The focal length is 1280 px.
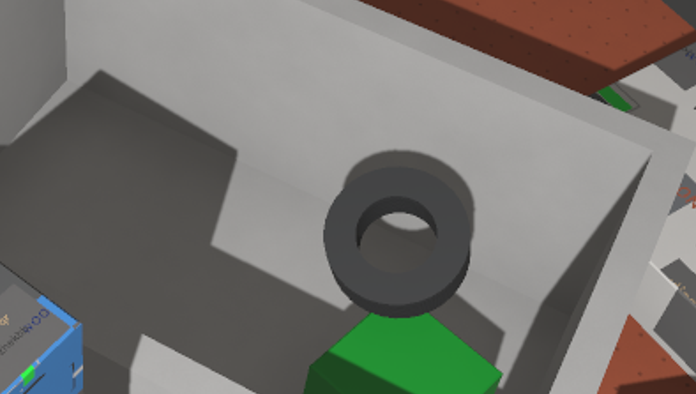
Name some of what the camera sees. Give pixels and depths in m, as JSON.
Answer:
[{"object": "cube", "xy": [401, 391], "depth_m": 0.498}]

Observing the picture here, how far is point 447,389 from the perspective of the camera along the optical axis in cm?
50.2

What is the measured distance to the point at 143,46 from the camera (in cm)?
59.8

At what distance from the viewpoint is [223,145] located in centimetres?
62.4

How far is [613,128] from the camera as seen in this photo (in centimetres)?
51.2

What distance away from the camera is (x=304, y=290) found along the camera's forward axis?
1.918 ft

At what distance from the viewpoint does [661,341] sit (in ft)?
1.956

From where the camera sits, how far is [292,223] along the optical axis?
1.992 feet

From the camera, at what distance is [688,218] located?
598 mm
